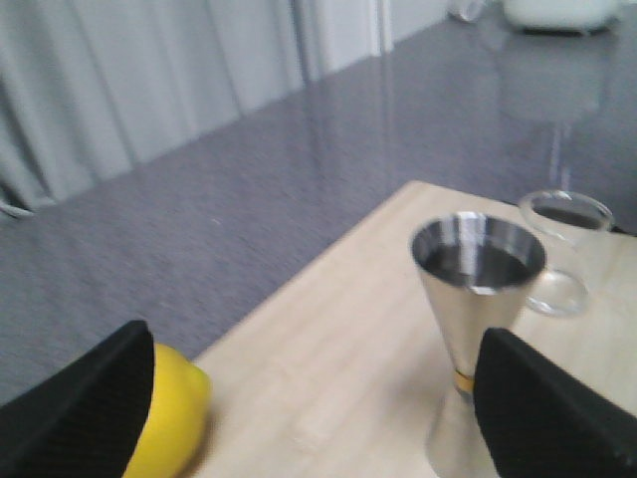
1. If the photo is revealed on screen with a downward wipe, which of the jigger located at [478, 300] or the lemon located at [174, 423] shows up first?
the jigger
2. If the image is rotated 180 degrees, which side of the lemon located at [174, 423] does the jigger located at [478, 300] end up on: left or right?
left
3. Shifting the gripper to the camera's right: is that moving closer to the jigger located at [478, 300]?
yes
